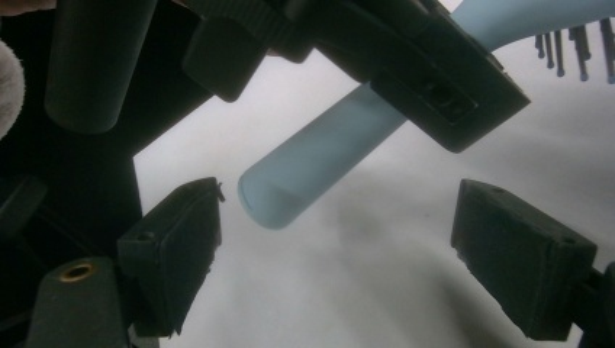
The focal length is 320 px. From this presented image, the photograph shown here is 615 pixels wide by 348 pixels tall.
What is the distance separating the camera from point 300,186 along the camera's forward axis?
9.1 centimetres

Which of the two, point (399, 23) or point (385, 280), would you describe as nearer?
point (399, 23)

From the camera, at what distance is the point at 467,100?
0.071 meters

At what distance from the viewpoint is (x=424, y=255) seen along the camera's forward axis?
0.129 m

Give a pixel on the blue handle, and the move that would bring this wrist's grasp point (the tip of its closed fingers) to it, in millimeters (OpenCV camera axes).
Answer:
(319, 155), offset (-5, -14, -21)

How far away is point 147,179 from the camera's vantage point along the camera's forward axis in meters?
0.315

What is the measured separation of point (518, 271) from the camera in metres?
0.073

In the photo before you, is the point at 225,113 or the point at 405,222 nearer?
the point at 405,222

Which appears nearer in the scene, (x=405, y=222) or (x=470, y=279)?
(x=470, y=279)

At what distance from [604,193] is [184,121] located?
370 mm

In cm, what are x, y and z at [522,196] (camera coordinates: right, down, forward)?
(8.7, 0.9, 12.6)

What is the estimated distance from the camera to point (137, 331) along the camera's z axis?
2.64 inches

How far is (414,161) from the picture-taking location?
16.5 centimetres

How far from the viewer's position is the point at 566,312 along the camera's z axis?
0.219 ft

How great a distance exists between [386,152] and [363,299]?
84mm

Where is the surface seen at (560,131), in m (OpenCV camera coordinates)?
(0.112, -0.019, 0.137)

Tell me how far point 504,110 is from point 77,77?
12.4 centimetres

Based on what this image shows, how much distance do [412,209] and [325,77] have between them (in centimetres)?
17.0
